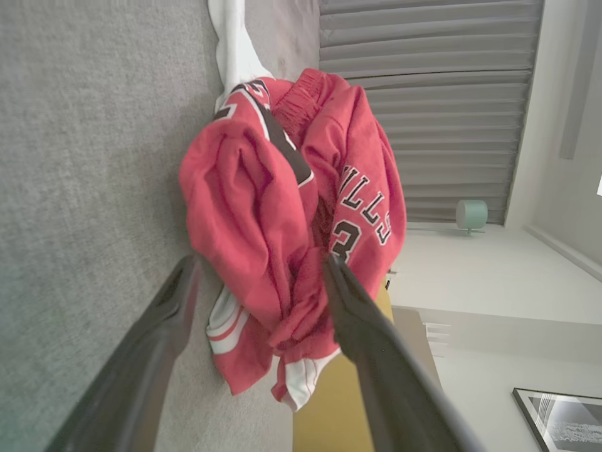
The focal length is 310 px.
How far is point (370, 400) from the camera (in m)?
0.069
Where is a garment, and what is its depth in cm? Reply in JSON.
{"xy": [288, 176], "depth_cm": 13.1}
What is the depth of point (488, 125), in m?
3.010
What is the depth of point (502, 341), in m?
1.812
